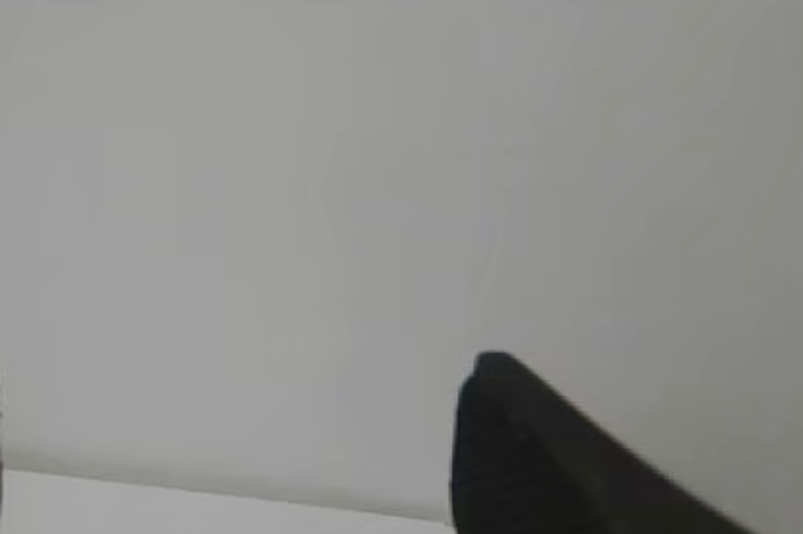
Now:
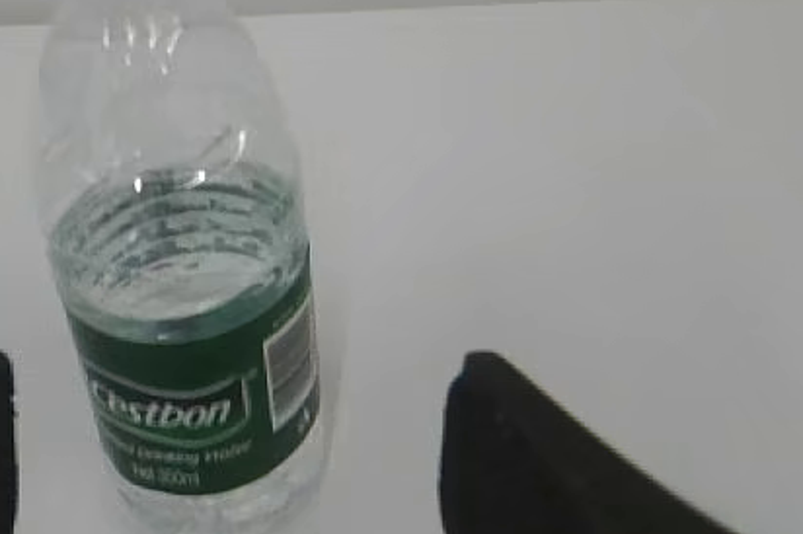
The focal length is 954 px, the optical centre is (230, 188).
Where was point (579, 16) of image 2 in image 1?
[294, 511]
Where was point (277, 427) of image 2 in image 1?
out of view
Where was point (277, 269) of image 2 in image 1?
out of view
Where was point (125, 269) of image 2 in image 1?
out of view
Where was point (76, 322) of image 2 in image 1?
out of view
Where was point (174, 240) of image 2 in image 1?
out of view
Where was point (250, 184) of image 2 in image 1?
out of view
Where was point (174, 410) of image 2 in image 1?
out of view
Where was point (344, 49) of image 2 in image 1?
[130, 514]
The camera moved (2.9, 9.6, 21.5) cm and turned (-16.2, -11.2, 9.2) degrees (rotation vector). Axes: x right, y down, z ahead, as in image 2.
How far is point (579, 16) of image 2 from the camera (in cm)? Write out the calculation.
In image 1: (294, 511)
Lens distortion: small
With the camera's turn undone = (294, 511) rotated by (16.2, 11.2, -9.2) degrees = (508, 207)
Disparity in y = 207 - 16 = 191 px
Pixels from centre = 207 - 188 = 19 px
Depth = (focal length · move down - pixels from centre · move ahead) / disparity = (954 · 9.6 - 19 · 21.5) / 191 = (9158.4 - 408.5) / 191 = 8749.9 / 191 = 45.8 cm
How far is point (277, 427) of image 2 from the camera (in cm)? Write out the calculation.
In image 1: out of view, so can't triangulate
Depth ≈ 22.6 cm
